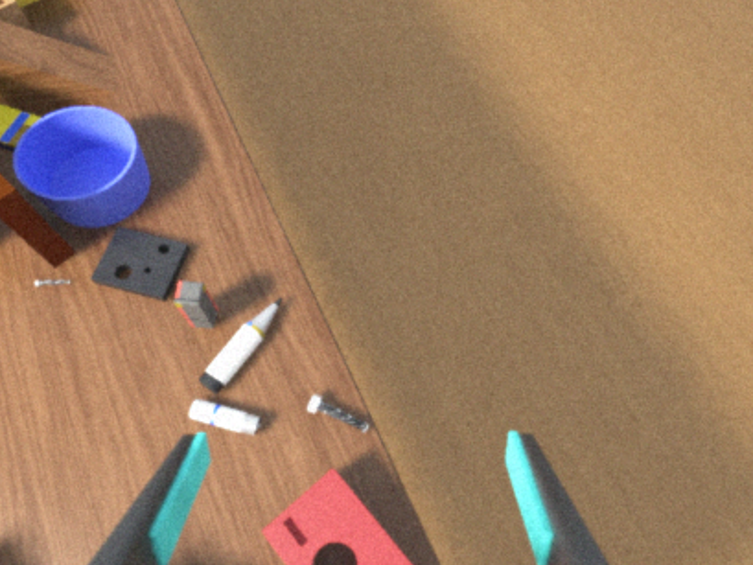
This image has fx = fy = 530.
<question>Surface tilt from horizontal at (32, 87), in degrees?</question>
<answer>~90 degrees</answer>
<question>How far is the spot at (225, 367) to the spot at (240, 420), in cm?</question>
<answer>~4.2cm</answer>
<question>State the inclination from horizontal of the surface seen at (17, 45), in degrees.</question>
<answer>~34 degrees</answer>
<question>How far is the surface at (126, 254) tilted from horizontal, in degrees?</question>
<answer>~1 degree</answer>
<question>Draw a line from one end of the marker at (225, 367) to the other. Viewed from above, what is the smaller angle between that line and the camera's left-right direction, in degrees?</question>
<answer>~56 degrees</answer>
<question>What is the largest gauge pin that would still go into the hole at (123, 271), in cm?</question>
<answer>~1.4cm</answer>
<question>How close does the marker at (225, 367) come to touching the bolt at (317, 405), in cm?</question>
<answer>~6.0cm</answer>
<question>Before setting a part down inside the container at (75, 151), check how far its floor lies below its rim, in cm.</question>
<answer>~4.4cm</answer>
